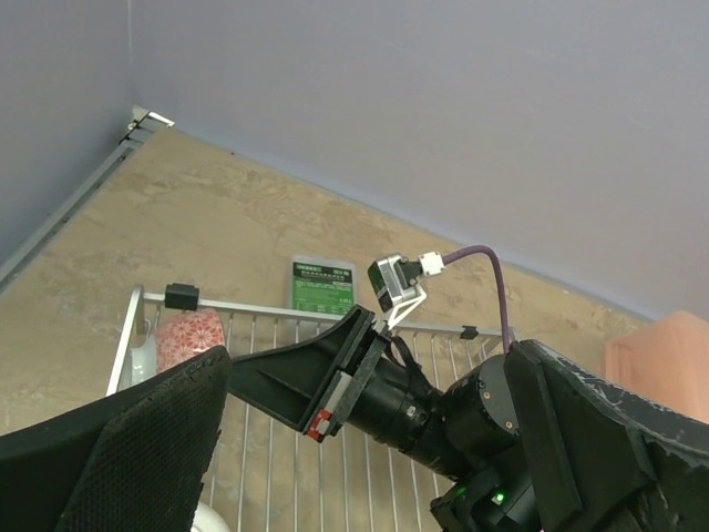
the spot at (548, 427) camera depth:
107 mm.
3D distance between the green card at pixel (324, 286) and the rack at pixel (295, 317):
67 mm.
distant one of the green card at pixel (324, 286), the spot at (377, 381):
The green card at pixel (324, 286).
the spot at (311, 28) distance from the spot at (73, 90):
291 mm.
the spot at (73, 90) distance from viewpoint:
592 mm.
the spot at (40, 494) vs the rack at pixel (295, 317) nearer:
The spot at (40, 494).
farther from lens, the spot at (129, 353) or the spot at (311, 28):
The spot at (311, 28).
the spot at (305, 43) depth (from camera):
623 mm.
